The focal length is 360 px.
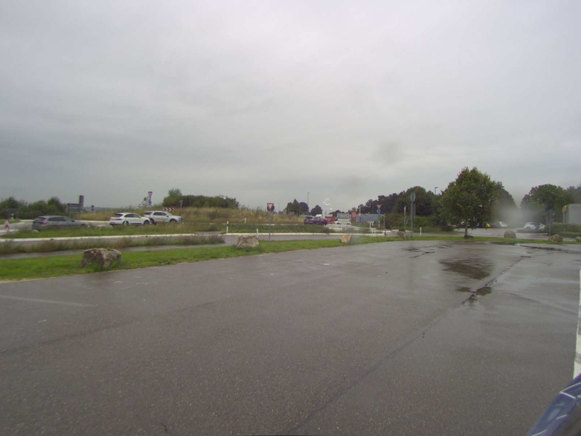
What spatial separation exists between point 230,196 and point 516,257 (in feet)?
214

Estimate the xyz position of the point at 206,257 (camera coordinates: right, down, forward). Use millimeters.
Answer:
(-2478, 1122, 10546)

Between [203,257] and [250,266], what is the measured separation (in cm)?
203

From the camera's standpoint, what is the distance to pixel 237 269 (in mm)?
8655

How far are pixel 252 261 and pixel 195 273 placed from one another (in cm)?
216

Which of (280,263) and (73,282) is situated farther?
(280,263)

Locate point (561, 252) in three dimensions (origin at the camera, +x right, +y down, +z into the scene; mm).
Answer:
(11188, 1364, 15204)

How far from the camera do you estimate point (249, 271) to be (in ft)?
27.7

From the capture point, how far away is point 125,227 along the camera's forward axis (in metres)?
33.6

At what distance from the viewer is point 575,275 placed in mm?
9274

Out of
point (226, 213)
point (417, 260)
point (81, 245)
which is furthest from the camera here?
point (226, 213)

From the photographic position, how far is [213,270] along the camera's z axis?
27.8 feet

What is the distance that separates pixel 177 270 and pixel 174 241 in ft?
56.9

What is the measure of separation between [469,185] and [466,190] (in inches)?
30.6

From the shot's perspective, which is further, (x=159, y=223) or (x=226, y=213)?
(x=226, y=213)

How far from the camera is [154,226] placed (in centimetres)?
3758

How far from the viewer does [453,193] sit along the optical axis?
2932 cm

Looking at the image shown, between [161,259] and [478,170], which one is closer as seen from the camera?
[161,259]

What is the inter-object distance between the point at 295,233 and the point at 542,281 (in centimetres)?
3032

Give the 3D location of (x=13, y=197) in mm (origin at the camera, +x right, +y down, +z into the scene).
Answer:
(-60445, -4365, 77211)

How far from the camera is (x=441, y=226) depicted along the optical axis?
2138 inches

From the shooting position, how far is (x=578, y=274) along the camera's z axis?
30.9ft

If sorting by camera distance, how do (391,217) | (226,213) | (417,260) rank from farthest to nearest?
1. (391,217)
2. (226,213)
3. (417,260)
